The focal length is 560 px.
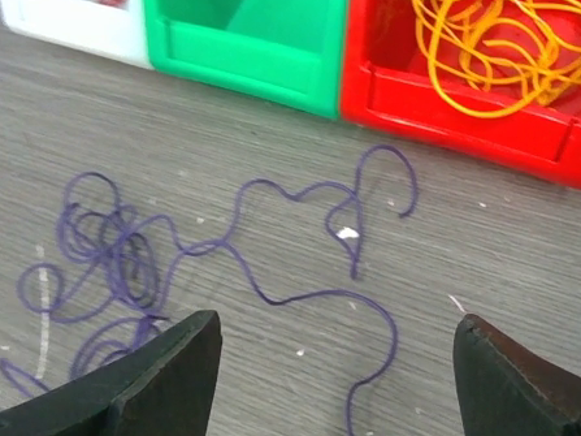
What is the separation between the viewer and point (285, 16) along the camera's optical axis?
13.92 inches

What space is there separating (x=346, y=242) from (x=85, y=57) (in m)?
0.233

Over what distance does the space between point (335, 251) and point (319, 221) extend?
0.019 metres

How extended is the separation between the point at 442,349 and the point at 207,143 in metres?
0.178

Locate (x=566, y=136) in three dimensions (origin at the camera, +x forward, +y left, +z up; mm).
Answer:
(225, -114, 34)

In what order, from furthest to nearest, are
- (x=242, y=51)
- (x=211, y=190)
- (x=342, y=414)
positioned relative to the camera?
1. (x=211, y=190)
2. (x=242, y=51)
3. (x=342, y=414)

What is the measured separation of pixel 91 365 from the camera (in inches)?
11.73

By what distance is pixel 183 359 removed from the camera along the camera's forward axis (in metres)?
0.117

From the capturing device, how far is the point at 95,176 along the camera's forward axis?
35.0 cm

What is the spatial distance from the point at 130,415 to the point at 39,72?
37.0cm

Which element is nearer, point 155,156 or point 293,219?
point 293,219

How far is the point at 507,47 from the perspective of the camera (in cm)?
29.2

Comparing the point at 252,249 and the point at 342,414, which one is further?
the point at 252,249

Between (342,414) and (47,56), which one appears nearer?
(342,414)

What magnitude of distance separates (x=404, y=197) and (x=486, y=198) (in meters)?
0.040

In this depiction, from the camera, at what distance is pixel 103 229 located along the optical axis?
0.331 metres

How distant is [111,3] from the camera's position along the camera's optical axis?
0.405 m

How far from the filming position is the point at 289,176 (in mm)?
308

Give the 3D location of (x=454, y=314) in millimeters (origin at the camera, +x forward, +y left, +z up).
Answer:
(250, -75, -44)

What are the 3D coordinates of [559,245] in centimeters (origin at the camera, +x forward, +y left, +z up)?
(24.7, -12.4, -1.2)

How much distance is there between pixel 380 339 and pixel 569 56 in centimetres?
17.4

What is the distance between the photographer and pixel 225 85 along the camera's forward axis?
309mm

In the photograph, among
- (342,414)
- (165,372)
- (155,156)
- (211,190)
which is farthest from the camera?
(155,156)
